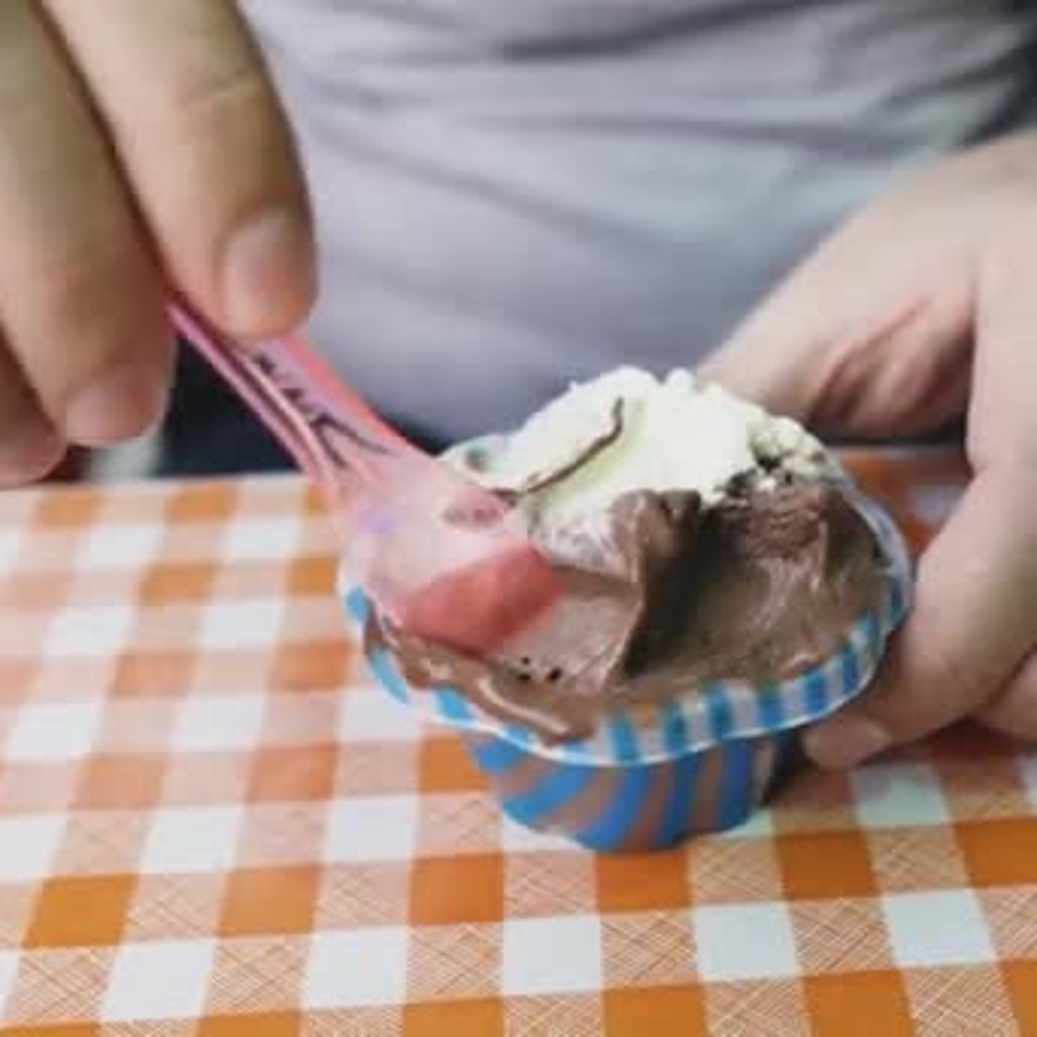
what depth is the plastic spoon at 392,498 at Maybe 43.5 centimeters.
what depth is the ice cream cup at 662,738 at Maybe 41.0 centimeters.
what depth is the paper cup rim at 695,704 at Maybe 41.1 centimeters.
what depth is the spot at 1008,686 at Maybe 44.5 centimeters.
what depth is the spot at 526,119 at Maybe 58.3 centimeters.
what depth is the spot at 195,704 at Maybe 47.1 centimeters.
